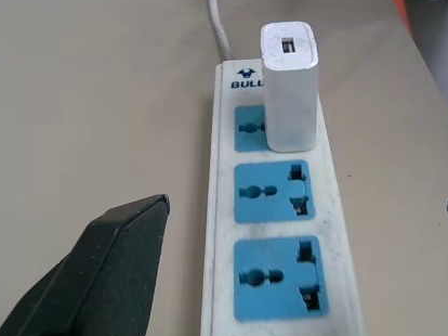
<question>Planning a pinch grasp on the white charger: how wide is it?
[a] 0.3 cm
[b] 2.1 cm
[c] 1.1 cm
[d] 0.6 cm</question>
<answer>[b] 2.1 cm</answer>
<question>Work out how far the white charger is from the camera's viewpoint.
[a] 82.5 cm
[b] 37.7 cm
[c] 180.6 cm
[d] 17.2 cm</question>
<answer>[d] 17.2 cm</answer>
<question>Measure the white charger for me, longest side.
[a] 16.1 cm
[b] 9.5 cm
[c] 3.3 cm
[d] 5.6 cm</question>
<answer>[d] 5.6 cm</answer>
